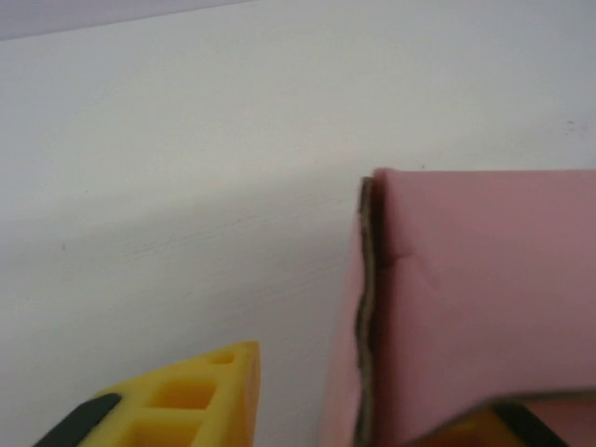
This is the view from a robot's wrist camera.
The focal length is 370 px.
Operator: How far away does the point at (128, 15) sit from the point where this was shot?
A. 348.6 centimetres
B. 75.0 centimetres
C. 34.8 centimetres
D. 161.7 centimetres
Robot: C
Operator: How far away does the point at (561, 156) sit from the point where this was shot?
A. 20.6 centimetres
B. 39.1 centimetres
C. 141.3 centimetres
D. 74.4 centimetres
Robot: A
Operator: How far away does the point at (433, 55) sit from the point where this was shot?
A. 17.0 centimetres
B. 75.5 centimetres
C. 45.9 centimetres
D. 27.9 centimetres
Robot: D
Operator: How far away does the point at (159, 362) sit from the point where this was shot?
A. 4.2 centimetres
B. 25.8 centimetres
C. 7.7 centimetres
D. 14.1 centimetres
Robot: D
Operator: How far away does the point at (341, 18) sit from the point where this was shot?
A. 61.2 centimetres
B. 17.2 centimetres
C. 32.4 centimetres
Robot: C
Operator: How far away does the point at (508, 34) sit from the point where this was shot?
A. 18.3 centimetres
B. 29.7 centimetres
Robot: B
